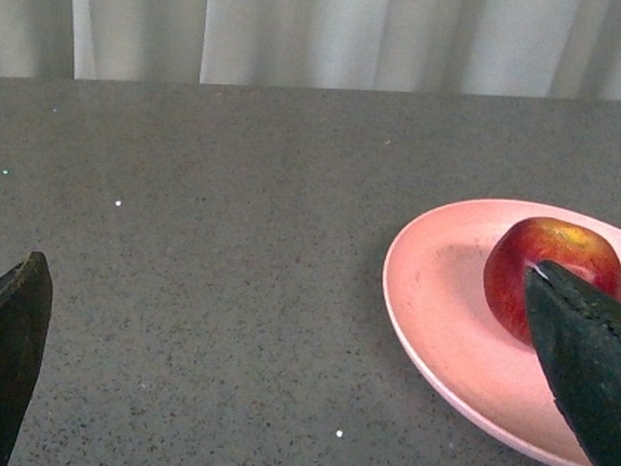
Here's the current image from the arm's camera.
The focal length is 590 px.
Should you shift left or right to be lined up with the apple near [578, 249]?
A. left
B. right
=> B. right
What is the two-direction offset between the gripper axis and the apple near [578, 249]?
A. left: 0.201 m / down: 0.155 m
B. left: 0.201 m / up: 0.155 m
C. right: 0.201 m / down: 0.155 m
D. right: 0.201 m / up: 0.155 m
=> C. right: 0.201 m / down: 0.155 m
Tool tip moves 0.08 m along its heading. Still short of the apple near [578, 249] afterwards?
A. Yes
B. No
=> A. Yes
